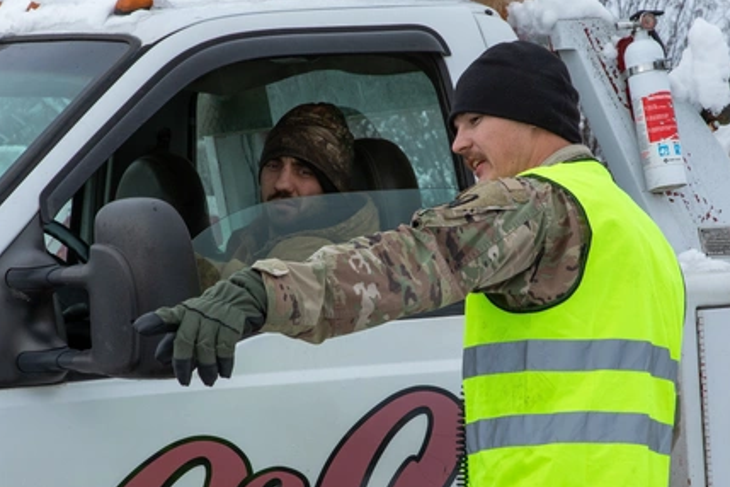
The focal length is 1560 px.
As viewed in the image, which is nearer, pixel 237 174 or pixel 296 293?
pixel 296 293

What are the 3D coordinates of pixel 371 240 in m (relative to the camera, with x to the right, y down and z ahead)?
(0.01, 0.00, 2.59)

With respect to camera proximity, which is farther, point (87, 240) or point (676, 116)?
point (676, 116)

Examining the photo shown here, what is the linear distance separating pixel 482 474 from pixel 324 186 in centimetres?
92

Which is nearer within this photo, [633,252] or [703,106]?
[633,252]

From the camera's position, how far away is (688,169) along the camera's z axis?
3918 millimetres

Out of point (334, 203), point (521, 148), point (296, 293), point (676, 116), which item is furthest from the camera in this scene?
point (676, 116)

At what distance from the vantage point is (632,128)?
384cm

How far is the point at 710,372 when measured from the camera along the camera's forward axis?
333 centimetres

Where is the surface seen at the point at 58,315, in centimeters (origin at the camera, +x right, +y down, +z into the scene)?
(-57, 14, 292)

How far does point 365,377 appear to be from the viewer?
3.24 metres

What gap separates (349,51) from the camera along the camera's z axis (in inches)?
137

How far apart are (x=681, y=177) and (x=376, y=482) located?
110 cm

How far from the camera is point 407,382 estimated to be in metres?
3.29

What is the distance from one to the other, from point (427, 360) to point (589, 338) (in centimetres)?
65

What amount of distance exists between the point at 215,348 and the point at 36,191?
0.83m

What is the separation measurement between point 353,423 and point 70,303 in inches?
25.8

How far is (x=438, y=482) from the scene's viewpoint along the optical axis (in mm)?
3293

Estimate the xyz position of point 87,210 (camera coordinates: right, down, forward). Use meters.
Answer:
(-0.58, -0.07, 3.28)

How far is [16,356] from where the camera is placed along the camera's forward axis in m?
2.91

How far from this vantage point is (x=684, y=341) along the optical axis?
3.33 meters

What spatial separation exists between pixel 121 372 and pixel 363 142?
119 centimetres

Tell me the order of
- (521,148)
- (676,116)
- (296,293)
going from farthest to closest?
(676,116) → (521,148) → (296,293)
